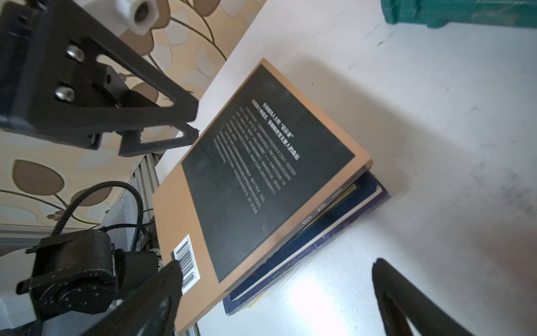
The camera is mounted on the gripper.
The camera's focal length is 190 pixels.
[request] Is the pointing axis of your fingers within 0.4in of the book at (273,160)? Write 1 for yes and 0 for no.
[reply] 0
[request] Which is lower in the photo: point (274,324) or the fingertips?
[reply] point (274,324)
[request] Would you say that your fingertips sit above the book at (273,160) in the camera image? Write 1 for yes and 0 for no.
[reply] 0
